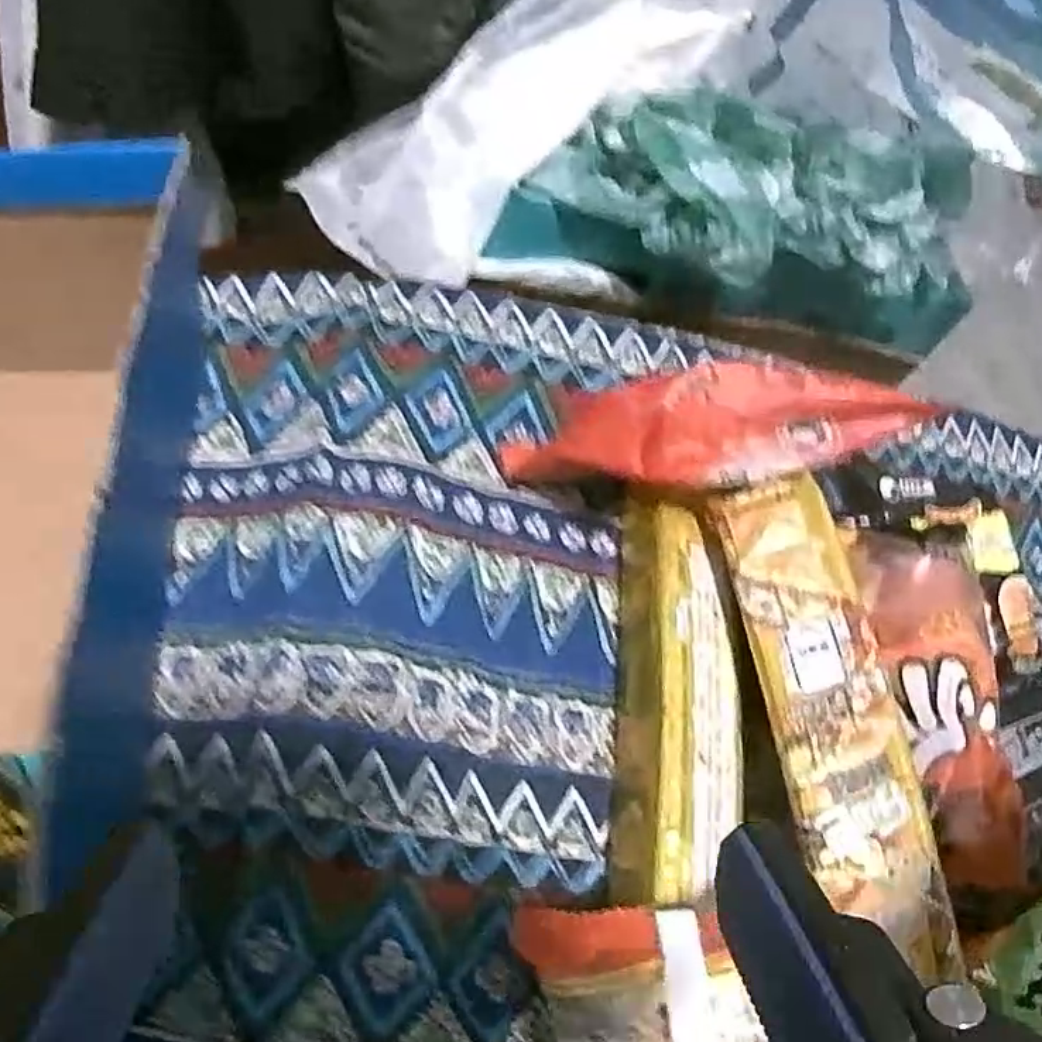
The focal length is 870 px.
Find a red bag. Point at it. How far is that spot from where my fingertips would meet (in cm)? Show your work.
Where the fingertips would meet: pixel (439, 823), depth ≈ 13.1 cm
Red bag: pixel (725, 421), depth ≈ 27.8 cm
Forward = object depth - fingertip depth = 27.8 - 13.1 = 14.7 cm
Right of the fingertips ≈ 9.6 cm
Down from the fingertips ≈ -9.4 cm
Total distance = √(forward² + right² + down²) = √(14.7² + 9.6² + (-9.4)²) = 19.9 cm
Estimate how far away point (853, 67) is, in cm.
41.4
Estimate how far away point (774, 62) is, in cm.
48.8
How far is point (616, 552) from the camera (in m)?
0.328
